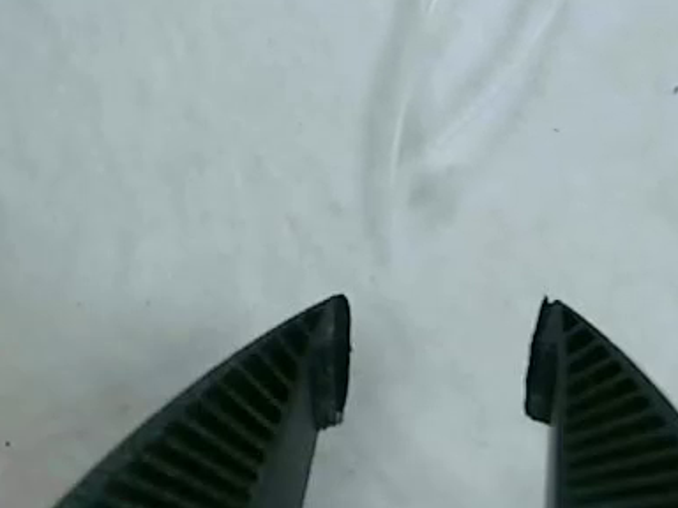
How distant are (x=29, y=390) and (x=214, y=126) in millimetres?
76

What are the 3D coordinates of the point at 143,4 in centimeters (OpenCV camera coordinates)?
(-5.1, -6.6, 21.6)

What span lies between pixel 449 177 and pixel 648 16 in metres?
0.07

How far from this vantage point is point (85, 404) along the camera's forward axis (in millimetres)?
189

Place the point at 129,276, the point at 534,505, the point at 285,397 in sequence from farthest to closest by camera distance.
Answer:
the point at 129,276
the point at 534,505
the point at 285,397

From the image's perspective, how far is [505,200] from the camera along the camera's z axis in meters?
0.19

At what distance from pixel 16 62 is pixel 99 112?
28 millimetres

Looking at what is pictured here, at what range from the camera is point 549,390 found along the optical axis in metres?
0.12

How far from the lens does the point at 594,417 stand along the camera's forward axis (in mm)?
103

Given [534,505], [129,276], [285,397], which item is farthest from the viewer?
[129,276]

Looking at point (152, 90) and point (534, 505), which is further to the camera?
point (152, 90)

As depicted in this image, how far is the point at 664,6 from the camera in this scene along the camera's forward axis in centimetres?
19.2

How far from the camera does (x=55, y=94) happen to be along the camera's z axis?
0.21 m

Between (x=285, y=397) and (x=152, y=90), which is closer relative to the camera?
(x=285, y=397)

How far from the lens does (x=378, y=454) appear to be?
17.6 cm

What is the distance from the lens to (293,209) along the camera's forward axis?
194 mm

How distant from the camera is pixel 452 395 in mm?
176

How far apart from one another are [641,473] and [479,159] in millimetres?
109

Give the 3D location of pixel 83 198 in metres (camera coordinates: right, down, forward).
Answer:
(-0.063, -0.014, 0.204)

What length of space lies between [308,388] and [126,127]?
0.366ft

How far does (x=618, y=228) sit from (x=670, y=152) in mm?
23

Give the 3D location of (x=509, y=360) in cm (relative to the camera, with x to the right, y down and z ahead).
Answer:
(3.8, 2.4, 17.6)
